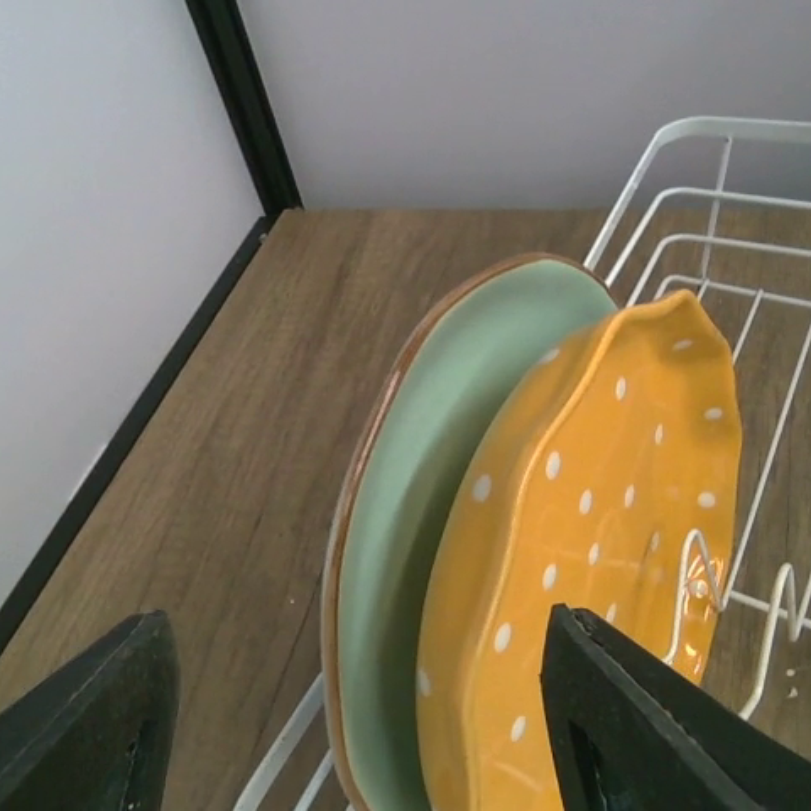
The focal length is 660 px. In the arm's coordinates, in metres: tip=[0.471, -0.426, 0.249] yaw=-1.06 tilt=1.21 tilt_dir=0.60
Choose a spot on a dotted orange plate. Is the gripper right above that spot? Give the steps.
Dotted orange plate: pixel (607, 457)
Where the gripper would land: (443, 794)
Gap right in the image ≈ 0.060 m
Gap up in the image ≈ 0.095 m
Image right, in the arm's axes = (cos(yaw), sin(yaw)) = (cos(-1.06), sin(-1.06)) = (0.489, -0.872)
Image up, in the arm's axes = (-sin(yaw), cos(yaw)) = (0.872, 0.489)
Move = gap right · image right + gap up · image up = 0.060 · (0.489, -0.872) + 0.095 · (0.872, 0.489) = (0.112, -0.006) m
New position = tip + move = (0.471, -0.426) + (0.112, -0.006) = (0.583, -0.432) m
Length of the move = √(0.112² + (-0.006)²) = 0.112 m
Lined up (within 0.02 m)? 0.112 ≥ 0.02, so no
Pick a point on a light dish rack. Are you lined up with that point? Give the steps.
Light dish rack: pixel (727, 130)
Where the gripper would land: (443, 794)
Gap right in the image ≈ 0.175 m
Gap up in the image ≈ 0.300 m
Image right, in the arm's axes = (cos(yaw), sin(yaw)) = (cos(-1.06), sin(-1.06)) = (0.489, -0.872)
Image up, in the arm's axes = (-sin(yaw), cos(yaw)) = (0.872, 0.489)
Move = gap right · image right + gap up · image up = 0.175 · (0.489, -0.872) + 0.300 · (0.872, 0.489) = (0.347, -0.006) m
New position = tip + move = (0.471, -0.426) + (0.347, -0.006) = (0.818, -0.432) m
Length of the move = √(0.347² + (-0.006)²) = 0.347 m
Lined up (within 0.02 m)? 0.347 ≥ 0.02, so no
